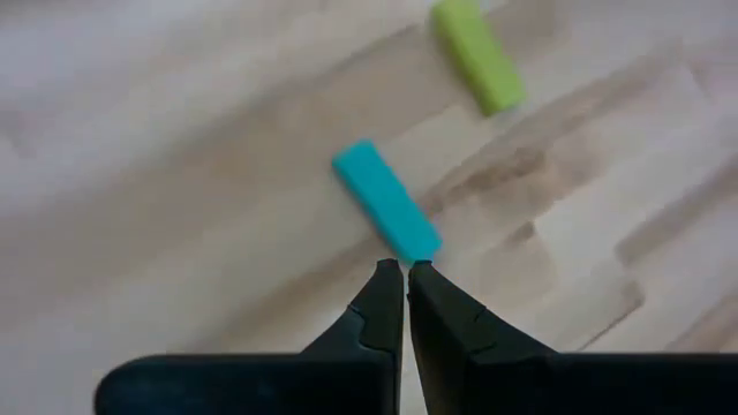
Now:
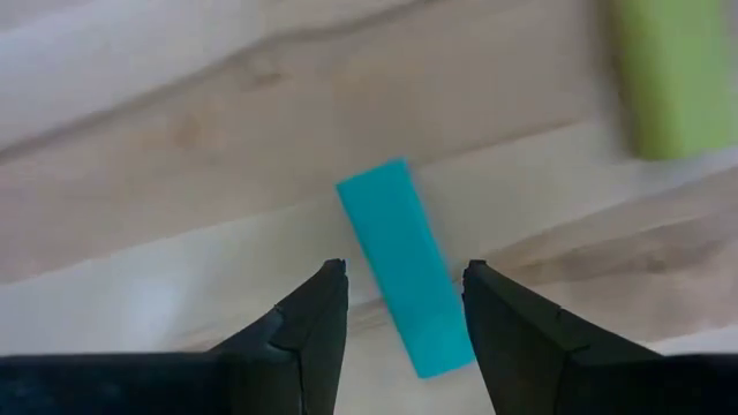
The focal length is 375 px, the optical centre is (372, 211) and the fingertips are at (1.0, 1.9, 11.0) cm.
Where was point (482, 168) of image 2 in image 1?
[410, 141]
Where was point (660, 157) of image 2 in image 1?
[496, 111]
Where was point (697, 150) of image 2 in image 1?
[510, 103]
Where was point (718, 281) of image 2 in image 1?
[552, 173]
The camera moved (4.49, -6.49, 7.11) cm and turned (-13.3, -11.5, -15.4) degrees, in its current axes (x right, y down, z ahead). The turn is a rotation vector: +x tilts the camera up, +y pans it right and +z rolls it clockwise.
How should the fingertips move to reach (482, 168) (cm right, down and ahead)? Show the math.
Same point in image 1: (410, 141)
Lens distortion: small
With the camera's turn undone = (410, 141) rotated by (13.3, 11.5, 15.4) degrees = (526, 65)
Disparity in y = 65 − 168 = -103 px
Pixels from centre = 65 − 211 = -146 px
Depth = (focal length × move down − pixels from centre × move ahead) / disparity = (375 × (-6.49) − (-146) × 7.11) / (-103) = (-2433.75 − (-1038.06)) / (-103) = -1395.69 / (-103) = 13.6 cm
Right of the camera = (x − centre x) × depth / focal length = (482 − 372) × 13.6 / 375 = 4.0 cm
Down from the camera = (y − centre y) × depth / focal length = (168 − 211) × 13.6 / 375 = -1.6 cm
From the fingertips = (right, down, depth) − fingertips = (4.0, -1.6, 13.6) − (1.0, 1.9, 11.0) = (3.0, -3.5, 2.6) cm
Would the fingertips close on that exact spot? no
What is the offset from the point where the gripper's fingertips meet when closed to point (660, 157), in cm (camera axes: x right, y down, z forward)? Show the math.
Same point in image 1: (496, 111)
Lens distortion: small
With the camera's turn undone = (496, 111) rotated by (13.3, 11.5, 15.4) degrees = (643, 51)
Disparity in y = 51 − 157 = -106 px
Pixels from centre = 51 − 211 = -160 px
Depth = (focal length × move down − pixels from centre × move ahead) / disparity = (375 × (-6.49) − (-160) × 7.11) / (-106) = (-2433.75 − (-1137.6)) / (-106) = -1296.15 / (-106) = 12.2 cm
Right of the camera = (x − centre x) × depth / focal length = (660 − 372) × 12.2 / 375 = 9.4 cm
Down from the camera = (y − centre y) × depth / focal length = (157 − 211) × 12.2 / 375 = -1.8 cm
From the fingertips = (right, down, depth) − fingertips = (9.4, -1.8, 12.2) − (1.0, 1.9, 11.0) = (8.4, -3.7, 1.2) cm
Would the fingertips close on that exact spot? no
